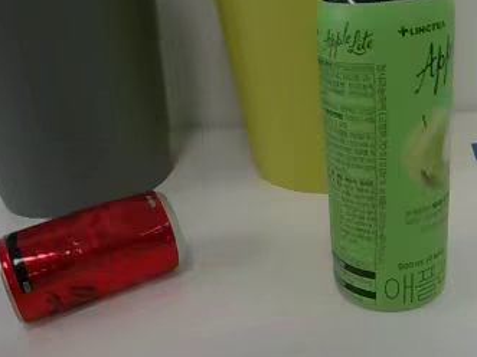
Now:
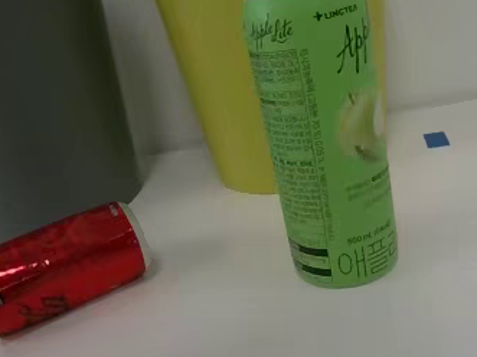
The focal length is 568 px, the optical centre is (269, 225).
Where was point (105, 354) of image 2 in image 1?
[134, 356]
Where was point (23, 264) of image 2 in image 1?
[55, 250]
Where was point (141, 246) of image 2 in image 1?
[177, 241]
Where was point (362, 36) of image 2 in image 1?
[445, 56]
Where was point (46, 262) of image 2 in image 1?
[79, 251]
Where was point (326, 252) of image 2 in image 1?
[374, 275]
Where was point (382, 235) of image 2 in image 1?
[434, 262]
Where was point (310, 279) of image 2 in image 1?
[351, 298]
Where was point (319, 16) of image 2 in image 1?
[404, 31]
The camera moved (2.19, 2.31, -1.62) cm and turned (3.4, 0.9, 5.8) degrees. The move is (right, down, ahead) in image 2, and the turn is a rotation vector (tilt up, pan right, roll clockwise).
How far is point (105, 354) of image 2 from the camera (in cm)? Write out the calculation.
Match in image 1: (134, 356)
Lens distortion: small
Corrected for the turn = (134, 356) rotated by (-3.4, -0.9, -5.8) degrees = (138, 406)
Parallax in y = 406 - 354 = 52 px
Pixels from centre = 406 - 225 = 181 px
Depth = (focal length × move down - pixels from centre × move ahead) / parallax = (568 × 2.31 - 181 × (-1.62)) / 52 = (1312.08 - (-293.22)) / 52 = 1605.3 / 52 = 30.9 cm
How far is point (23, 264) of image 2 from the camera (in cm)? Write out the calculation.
Match in image 1: (55, 250)
Lens distortion: small
Corrected for the turn = (55, 250) rotated by (-3.4, -0.9, -5.8) degrees = (49, 306)
Parallax in y = 306 - 264 = 42 px
Pixels from centre = 306 - 225 = 81 px
Depth = (focal length × move down - pixels from centre × move ahead) / parallax = (568 × 2.31 - 81 × (-1.62)) / 42 = (1312.08 - (-131.22)) / 42 = 1443.3 / 42 = 34.4 cm
